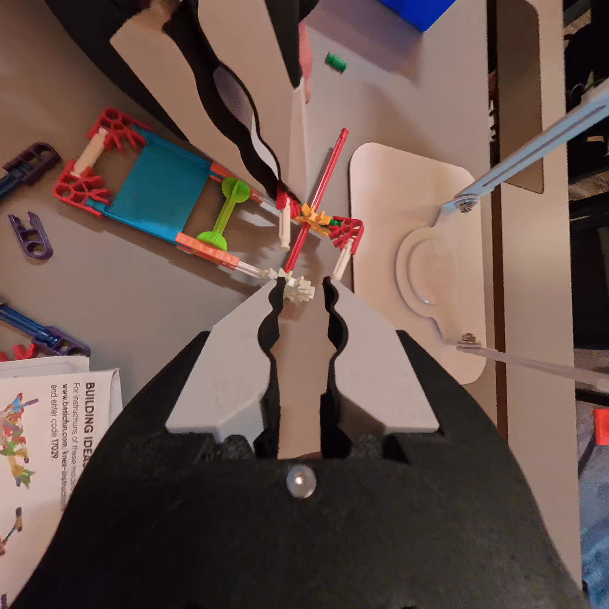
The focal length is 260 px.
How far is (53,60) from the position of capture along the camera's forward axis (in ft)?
0.47

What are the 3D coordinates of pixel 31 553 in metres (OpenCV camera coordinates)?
(-0.123, 0.112, 0.115)

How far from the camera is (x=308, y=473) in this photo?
0.170ft

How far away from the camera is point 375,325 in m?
0.10

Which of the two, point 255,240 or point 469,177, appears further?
point 469,177

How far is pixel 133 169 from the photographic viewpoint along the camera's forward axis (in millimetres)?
151

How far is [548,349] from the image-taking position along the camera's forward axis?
336 millimetres

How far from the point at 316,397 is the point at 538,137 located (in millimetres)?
228

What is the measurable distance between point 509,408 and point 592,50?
77.79 inches

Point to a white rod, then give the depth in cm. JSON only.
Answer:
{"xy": [343, 260], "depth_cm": 16.4}

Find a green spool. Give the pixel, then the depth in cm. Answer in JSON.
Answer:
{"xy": [224, 214], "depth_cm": 16.3}

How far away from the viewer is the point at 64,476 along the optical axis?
119 millimetres

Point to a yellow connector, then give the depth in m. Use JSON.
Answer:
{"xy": [313, 217], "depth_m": 0.177}

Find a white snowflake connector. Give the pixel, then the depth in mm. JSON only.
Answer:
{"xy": [298, 291], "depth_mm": 170}

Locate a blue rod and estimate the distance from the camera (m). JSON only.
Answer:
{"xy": [33, 329], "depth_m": 0.130}

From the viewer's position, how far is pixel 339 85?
8.56 inches

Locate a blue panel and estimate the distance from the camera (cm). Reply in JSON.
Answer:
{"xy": [158, 194], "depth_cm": 15.5}

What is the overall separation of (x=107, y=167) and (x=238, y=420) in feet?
0.56

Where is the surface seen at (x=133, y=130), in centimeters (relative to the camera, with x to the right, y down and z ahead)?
(-10.0, -10.2, 15.0)

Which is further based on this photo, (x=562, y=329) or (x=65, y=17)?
(x=562, y=329)

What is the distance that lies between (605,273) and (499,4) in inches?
41.56

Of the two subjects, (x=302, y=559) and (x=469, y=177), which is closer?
(x=302, y=559)

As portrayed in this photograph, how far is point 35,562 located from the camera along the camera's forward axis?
0.12 m
